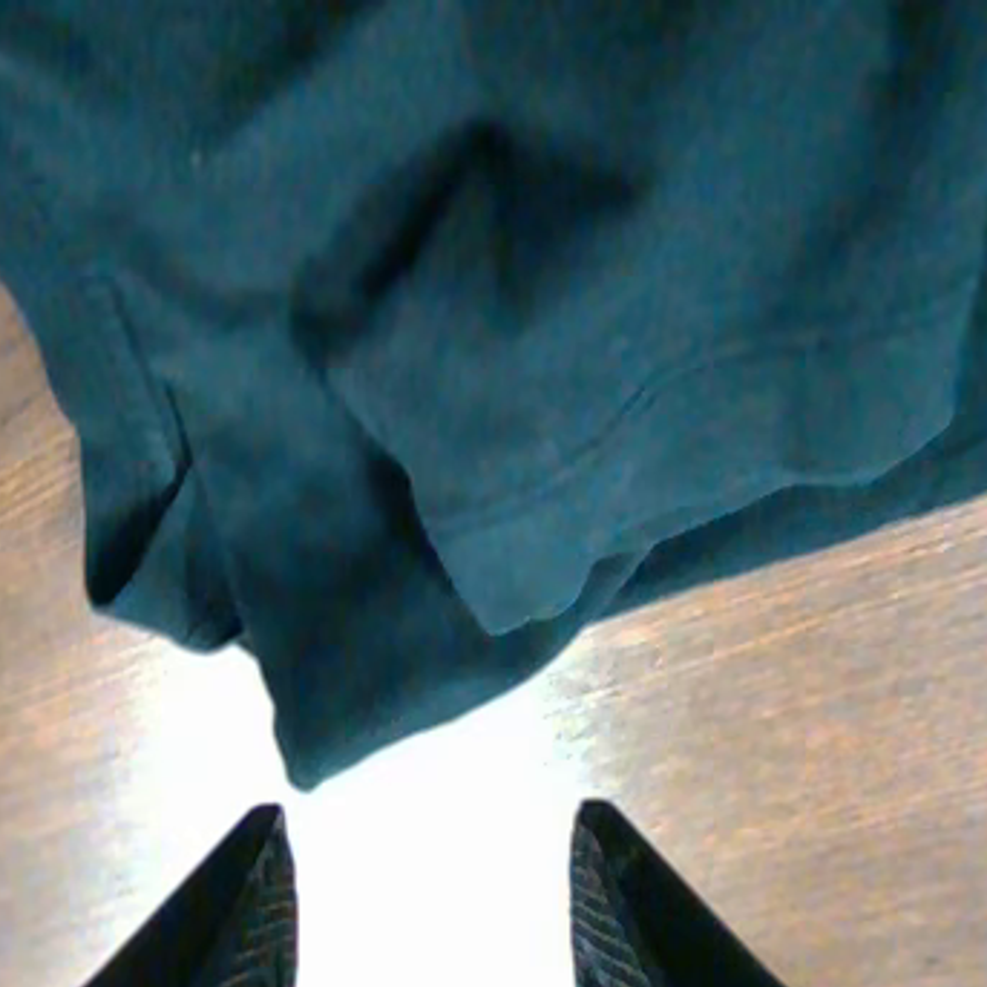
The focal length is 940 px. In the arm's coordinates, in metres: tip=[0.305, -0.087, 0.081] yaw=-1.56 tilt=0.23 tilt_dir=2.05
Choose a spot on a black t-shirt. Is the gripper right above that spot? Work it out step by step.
Black t-shirt: at (611, 263)
Spot straight below the gripper: (519, 520)
Error right in the image ≈ 0.009 m
Error up in the image ≈ 0.041 m
Image right, in the arm's axes = (cos(yaw), sin(yaw)) = (cos(-1.56), sin(-1.56)) = (0.011, -1.000)
Image up, in the arm's axes = (-sin(yaw), cos(yaw)) = (1.000, 0.011)
Move = error right · image right + error up · image up = 0.009 · (0.011, -1.000) + 0.041 · (1.000, 0.011) = (0.041, -0.009) m
Target = tip + move = (0.305, -0.087) + (0.041, -0.009) = (0.346, -0.096) m
Length of the move = √(0.041² + (-0.009)²) = 0.042 m
Lined up (within 0.02 m)? 0.042 ≥ 0.02, so no
